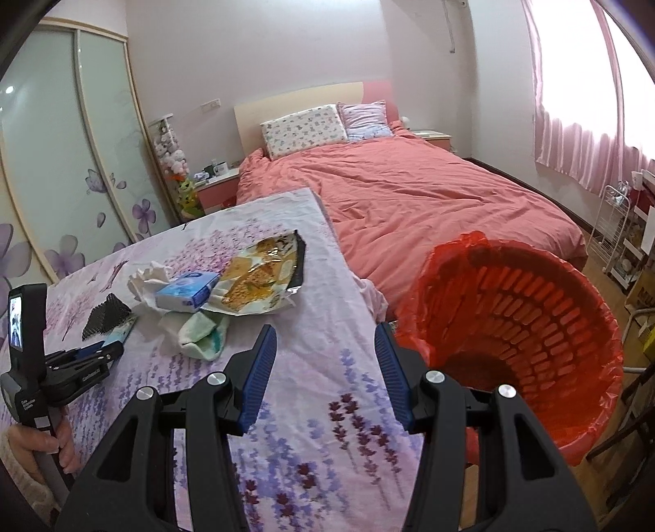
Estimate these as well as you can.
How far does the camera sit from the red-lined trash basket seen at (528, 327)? About 28.7cm
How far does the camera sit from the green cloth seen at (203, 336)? About 20.9cm
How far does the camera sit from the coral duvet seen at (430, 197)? About 96.3cm
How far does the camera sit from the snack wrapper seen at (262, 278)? About 25.7cm
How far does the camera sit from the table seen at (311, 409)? About 15.7cm
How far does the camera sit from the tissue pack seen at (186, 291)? About 22.4cm
